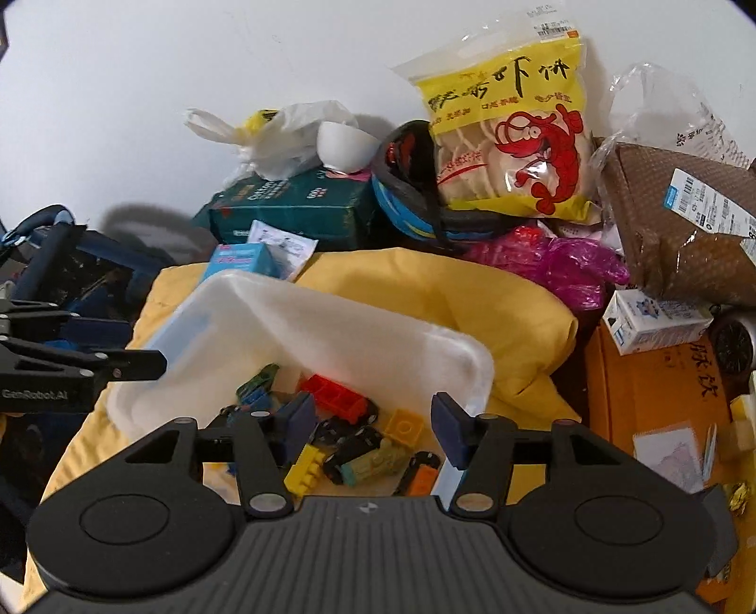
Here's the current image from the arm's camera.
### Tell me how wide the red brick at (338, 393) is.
That'd be about 3 cm.

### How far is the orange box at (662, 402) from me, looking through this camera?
It's 22 cm away.

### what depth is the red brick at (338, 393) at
Close to 35 cm.

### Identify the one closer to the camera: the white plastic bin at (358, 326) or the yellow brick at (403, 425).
The white plastic bin, it seems.

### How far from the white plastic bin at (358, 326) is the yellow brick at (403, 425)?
About 11 cm apart.

